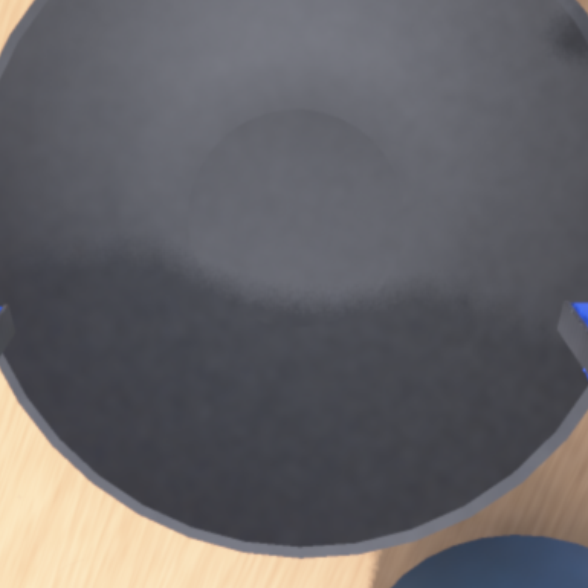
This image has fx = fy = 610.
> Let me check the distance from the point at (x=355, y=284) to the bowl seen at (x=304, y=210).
28 mm
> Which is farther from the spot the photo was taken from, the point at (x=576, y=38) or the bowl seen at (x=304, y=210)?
the bowl seen at (x=304, y=210)
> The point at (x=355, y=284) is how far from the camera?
192 mm
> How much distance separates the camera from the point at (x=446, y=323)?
184 mm
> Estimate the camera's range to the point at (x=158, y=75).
177 mm
